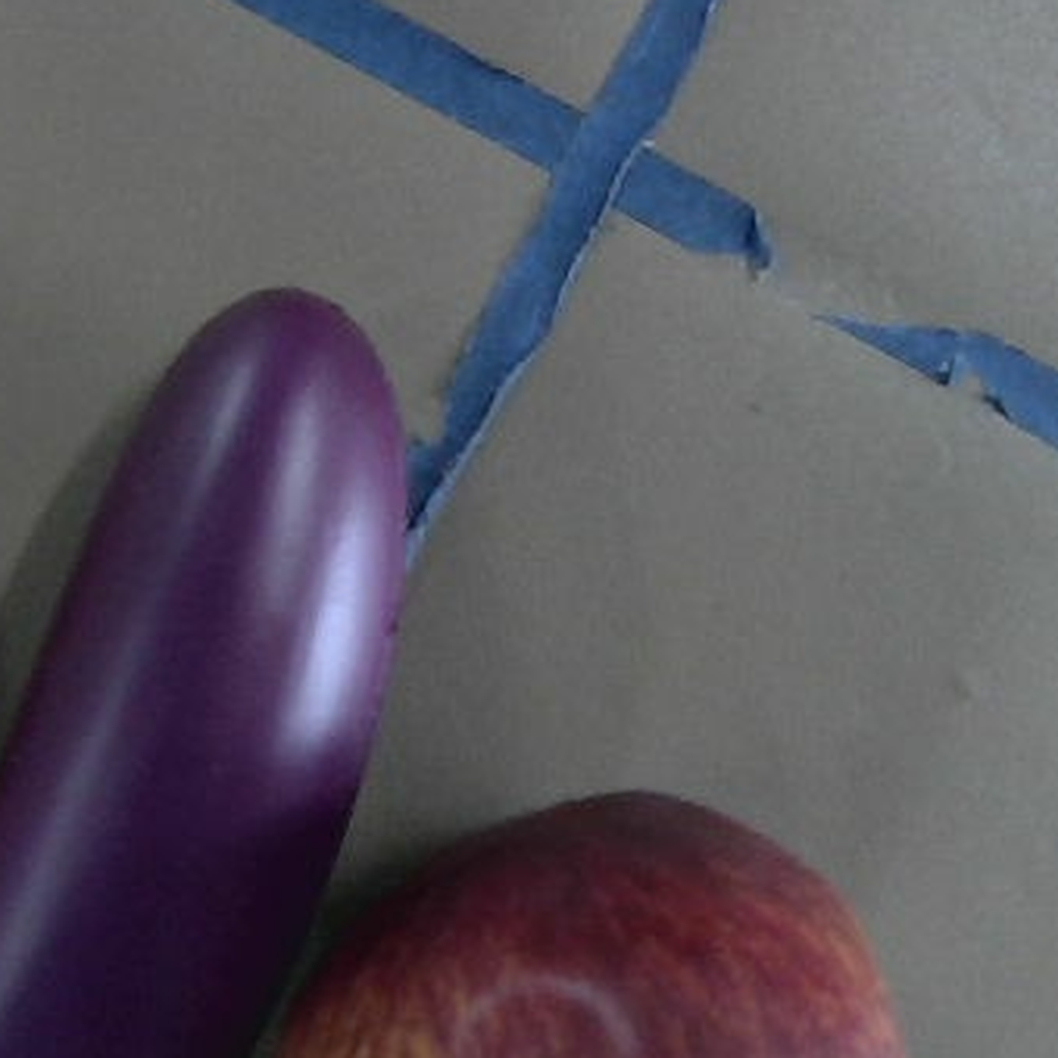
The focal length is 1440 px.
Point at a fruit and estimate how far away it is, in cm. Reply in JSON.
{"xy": [613, 965], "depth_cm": 13.7}
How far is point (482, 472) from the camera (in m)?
0.20
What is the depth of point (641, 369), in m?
0.21
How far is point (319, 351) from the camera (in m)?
0.17
